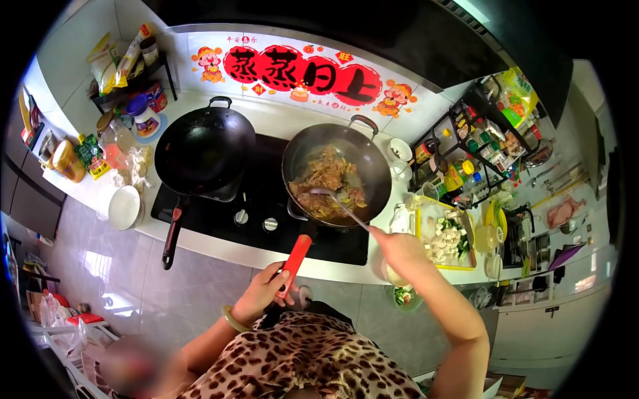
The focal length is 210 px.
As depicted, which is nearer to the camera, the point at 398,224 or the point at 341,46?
the point at 341,46

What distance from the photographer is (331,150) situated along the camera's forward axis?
0.667m

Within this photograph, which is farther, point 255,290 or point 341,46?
point 341,46

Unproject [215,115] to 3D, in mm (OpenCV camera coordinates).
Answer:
(-315, -274, 585)

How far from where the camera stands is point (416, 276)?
1.025 feet

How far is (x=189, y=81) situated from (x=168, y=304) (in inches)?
56.62

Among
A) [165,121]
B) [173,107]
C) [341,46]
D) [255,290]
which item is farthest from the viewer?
[173,107]

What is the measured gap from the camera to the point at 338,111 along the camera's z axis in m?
0.742

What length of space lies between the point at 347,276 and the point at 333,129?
446 millimetres

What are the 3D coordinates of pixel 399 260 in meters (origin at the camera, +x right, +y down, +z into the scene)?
(0.162, 0.115, 0.338)

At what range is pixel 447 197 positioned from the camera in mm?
833

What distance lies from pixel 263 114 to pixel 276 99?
80mm

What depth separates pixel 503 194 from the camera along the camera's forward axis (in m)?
0.899

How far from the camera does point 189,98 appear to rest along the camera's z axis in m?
0.720

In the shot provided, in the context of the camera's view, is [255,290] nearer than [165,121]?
Yes

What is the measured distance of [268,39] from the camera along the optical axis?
0.486 meters

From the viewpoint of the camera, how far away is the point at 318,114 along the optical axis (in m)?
0.766

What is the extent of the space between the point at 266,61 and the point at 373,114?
1.479 ft

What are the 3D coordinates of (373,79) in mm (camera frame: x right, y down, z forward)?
(212, -400, 581)

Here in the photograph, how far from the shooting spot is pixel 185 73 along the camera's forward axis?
588 millimetres

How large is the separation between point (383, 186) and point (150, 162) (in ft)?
2.647

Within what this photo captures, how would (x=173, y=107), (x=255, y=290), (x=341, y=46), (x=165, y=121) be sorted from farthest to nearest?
(x=173, y=107) → (x=165, y=121) → (x=341, y=46) → (x=255, y=290)

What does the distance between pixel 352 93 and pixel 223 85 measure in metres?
0.500
